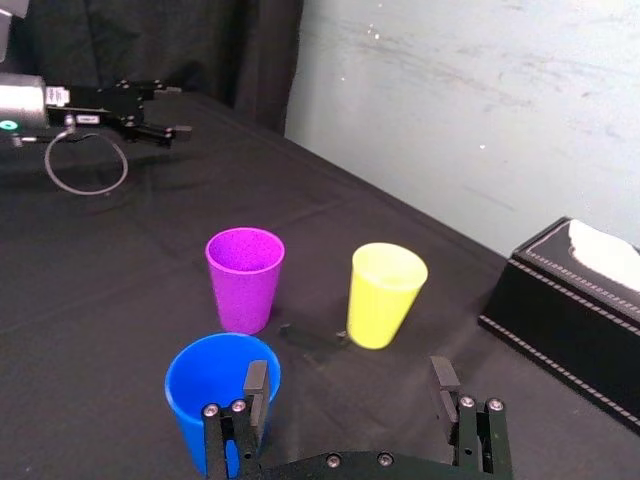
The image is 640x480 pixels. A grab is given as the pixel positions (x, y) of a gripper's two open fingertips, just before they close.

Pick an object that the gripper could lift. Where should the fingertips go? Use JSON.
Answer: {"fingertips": [[337, 276], [429, 304]]}

